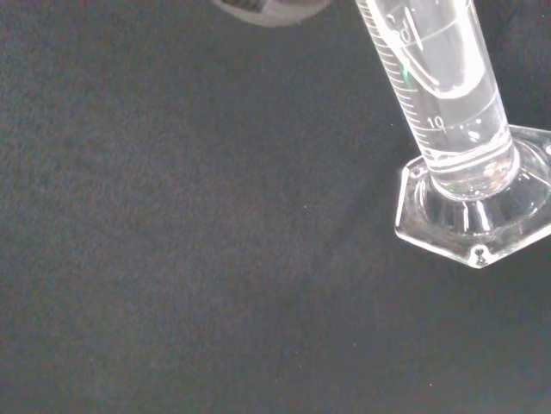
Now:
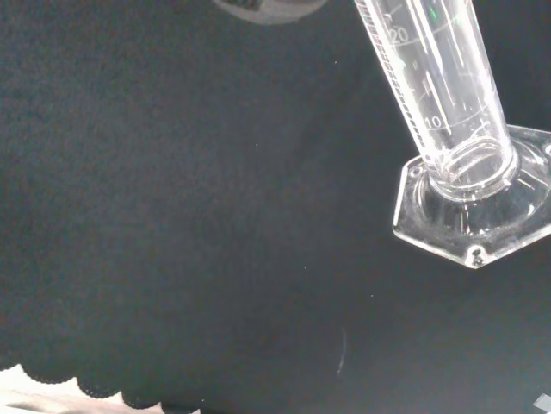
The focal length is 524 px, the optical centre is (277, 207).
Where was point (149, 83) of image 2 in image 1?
[198, 138]
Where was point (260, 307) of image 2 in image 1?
[303, 386]
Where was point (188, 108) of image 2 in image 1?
[236, 165]
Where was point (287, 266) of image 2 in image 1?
[334, 342]
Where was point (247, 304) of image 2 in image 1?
[289, 380]
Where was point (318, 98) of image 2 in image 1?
[372, 161]
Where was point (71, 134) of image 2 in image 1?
[117, 186]
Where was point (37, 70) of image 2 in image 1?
[90, 121]
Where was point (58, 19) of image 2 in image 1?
[113, 73]
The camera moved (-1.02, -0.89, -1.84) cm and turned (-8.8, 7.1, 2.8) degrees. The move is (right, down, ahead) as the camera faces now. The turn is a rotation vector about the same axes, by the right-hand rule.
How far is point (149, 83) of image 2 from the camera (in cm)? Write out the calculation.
Same point in image 1: (198, 138)
Lens distortion: small
Without the rotation = (198, 138) rotated by (8.8, -7.1, -2.8) degrees = (120, 56)
Disparity in x = 120 - 149 = -29 px
Pixels from centre = 120 - 277 = -157 px
Depth = (focal length × move right - pixels from centre × move ahead) / disparity = (524 × (-1.02) - (-157) × (-1.84)) / (-29) = (-534.48 - 288.88) / (-29) = -823.36 / (-29) = 28.4 cm
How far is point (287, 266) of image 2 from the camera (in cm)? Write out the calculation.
Same point in image 1: (334, 342)
Lens distortion: small
Without the rotation = (334, 342) rotated by (8.8, -7.1, -2.8) degrees = (272, 257)
Disparity in x = 272 - 287 = -15 px
Pixels from centre = 272 - 277 = -5 px
Depth = (focal length × move right - pixels from centre × move ahead) / disparity = (524 × (-1.02) - (-5) × (-1.84)) / (-15) = (-534.48 - 9.2) / (-15) = -543.68 / (-15) = 36.2 cm
